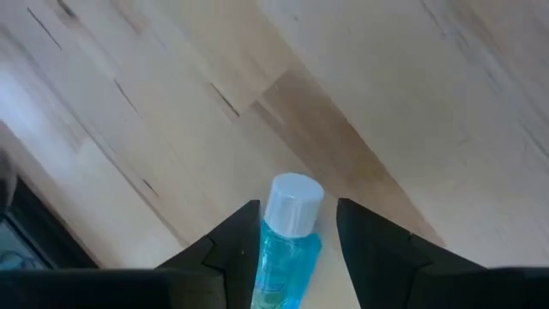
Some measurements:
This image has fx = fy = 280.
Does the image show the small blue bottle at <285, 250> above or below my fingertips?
below
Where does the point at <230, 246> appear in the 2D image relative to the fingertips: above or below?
below
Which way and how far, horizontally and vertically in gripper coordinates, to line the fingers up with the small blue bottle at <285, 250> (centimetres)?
0.6 cm to the left / 2.6 cm down
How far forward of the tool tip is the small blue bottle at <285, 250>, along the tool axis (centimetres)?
0.6 cm
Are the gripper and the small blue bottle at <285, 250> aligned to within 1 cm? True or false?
false
